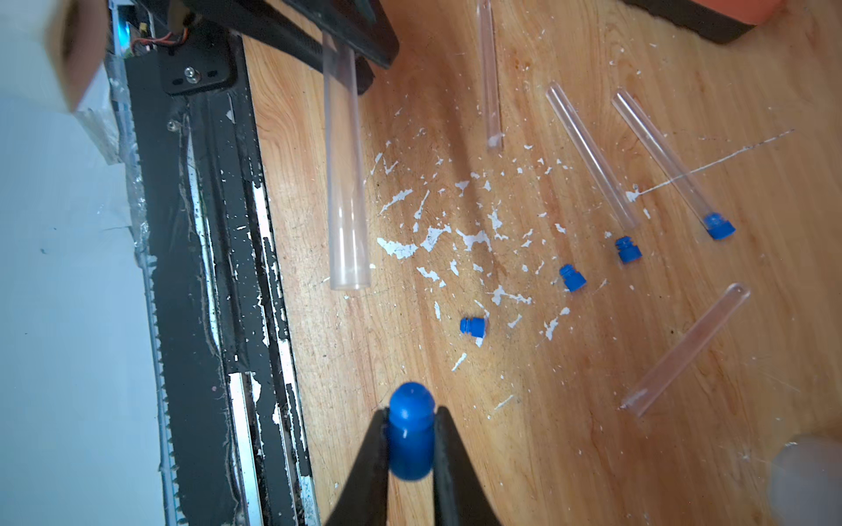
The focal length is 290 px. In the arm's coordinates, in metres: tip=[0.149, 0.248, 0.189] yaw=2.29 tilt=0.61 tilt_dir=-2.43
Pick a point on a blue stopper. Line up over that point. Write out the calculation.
Blue stopper: pixel (411, 433)
Where the gripper would land: (413, 424)
Gap right in the image ≈ -0.002 m
Gap up in the image ≈ 0.003 m
Image right, in the arm's axes = (cos(yaw), sin(yaw)) = (cos(2.29), sin(2.29)) = (-0.659, 0.752)
Image up, in the arm's axes = (-sin(yaw), cos(yaw)) = (-0.752, -0.659)
Move = gap right × image right + gap up × image up = -0.002 × (-0.659, 0.752) + 0.003 × (-0.752, -0.659) = (-0.001, -0.003) m
Target = tip + move = (0.149, 0.248) + (-0.001, -0.003) = (0.148, 0.245) m
Length of the move = √((-0.001)² + (-0.003)²) = 0.003 m
Lined up before moving (within 0.02 m)? 0.003 < 0.02, so yes
